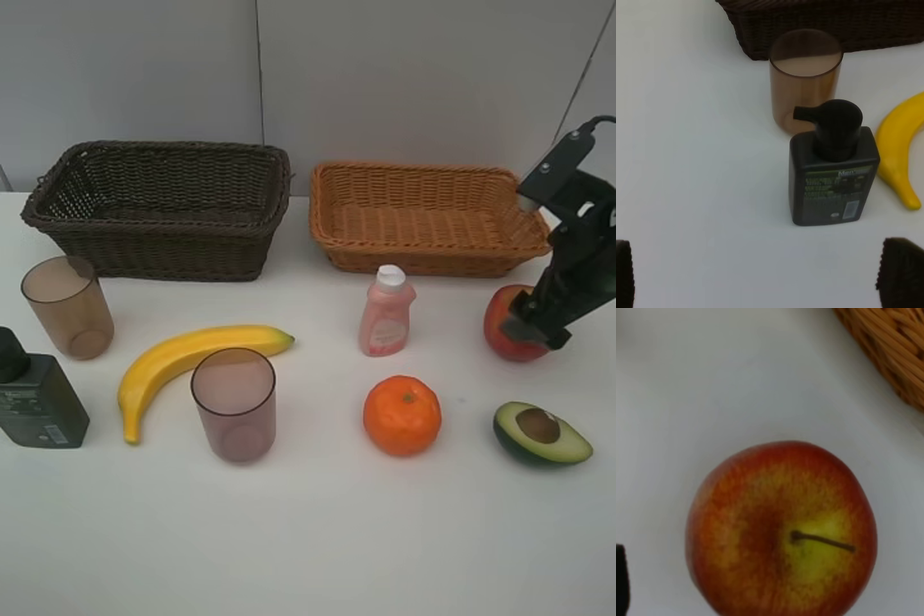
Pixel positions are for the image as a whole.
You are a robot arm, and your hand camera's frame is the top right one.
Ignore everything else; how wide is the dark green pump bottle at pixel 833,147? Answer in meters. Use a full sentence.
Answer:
The span of the dark green pump bottle at pixel 833,147 from edge to edge is 0.068 meters.
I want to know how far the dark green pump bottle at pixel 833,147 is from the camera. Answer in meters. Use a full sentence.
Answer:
Along the camera's viewing axis, the dark green pump bottle at pixel 833,147 is 0.234 meters out.
